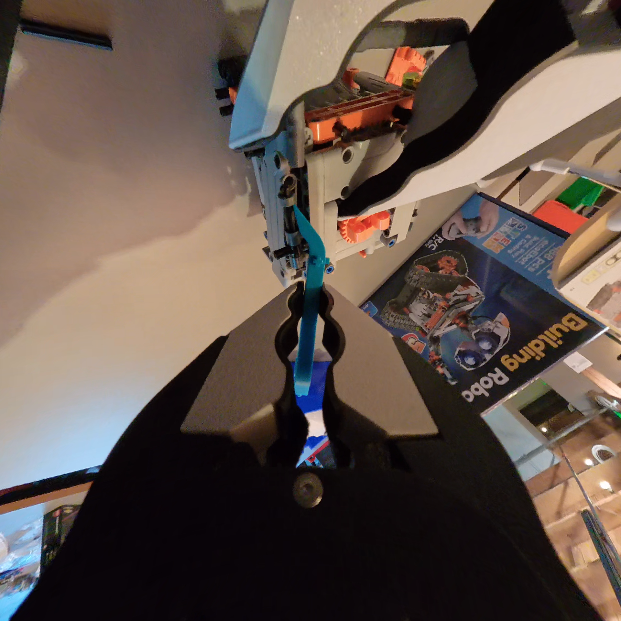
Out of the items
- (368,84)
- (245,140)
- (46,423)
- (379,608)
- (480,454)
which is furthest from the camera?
(46,423)

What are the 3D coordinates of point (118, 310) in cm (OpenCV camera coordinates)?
(-16.6, 0.0, 22.5)

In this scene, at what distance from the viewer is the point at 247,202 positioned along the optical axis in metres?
0.22

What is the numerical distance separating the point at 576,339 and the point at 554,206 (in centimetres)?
43.9

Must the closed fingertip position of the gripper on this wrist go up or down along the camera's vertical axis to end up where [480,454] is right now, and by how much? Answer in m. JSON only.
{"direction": "down", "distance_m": 0.048}

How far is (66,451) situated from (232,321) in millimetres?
263

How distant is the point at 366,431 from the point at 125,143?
19.8 cm

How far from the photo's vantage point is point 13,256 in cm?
16.3

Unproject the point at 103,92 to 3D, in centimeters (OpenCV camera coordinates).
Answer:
(-10.7, -11.2, 13.5)

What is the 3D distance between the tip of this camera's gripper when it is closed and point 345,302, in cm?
4.3

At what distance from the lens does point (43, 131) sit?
0.13 m

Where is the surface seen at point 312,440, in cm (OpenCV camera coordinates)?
(0.4, 28.7, 57.8)

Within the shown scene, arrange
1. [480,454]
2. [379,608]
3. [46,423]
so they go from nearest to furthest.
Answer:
[379,608], [480,454], [46,423]

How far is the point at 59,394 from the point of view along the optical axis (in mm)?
255

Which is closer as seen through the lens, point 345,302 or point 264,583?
point 264,583

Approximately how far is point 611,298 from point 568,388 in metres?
6.37

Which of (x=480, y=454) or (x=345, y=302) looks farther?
(x=345, y=302)

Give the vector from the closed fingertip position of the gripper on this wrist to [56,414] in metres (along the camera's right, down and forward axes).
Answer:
(-0.266, 0.124, 0.120)

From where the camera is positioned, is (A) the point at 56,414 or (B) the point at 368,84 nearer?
(B) the point at 368,84

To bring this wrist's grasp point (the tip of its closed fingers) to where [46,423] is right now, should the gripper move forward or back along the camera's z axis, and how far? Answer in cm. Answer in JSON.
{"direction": "forward", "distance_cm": 11.9}

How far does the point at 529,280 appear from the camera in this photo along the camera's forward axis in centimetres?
31.8

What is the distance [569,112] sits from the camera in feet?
0.25

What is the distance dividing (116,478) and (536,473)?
280.30 inches

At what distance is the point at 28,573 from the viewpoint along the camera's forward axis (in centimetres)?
141.8

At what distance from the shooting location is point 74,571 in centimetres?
4.3

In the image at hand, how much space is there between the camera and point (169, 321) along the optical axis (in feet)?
0.86

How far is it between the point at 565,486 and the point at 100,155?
22.310ft
